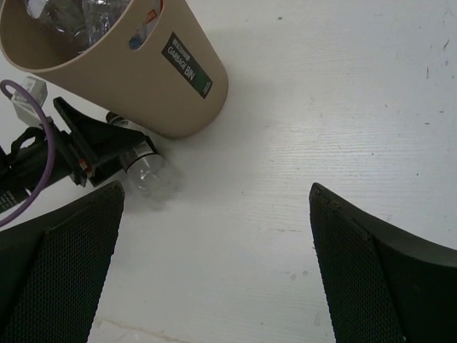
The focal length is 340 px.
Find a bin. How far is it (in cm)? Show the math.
Position in the image: (165, 85)
Edges: (61, 86), (190, 10)
Span in pixels = √((190 − 61)² + (86 − 10)²) = 150 px
Real span ≈ 16.7 cm
Depth = focal length × real span ÷ span in pixels = 340 × 16.7 ÷ 150 = 37.9 cm
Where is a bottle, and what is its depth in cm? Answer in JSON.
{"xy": [52, 6], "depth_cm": 38.4}
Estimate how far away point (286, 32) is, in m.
0.513
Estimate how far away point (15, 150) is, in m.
0.408
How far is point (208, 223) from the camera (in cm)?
46.9
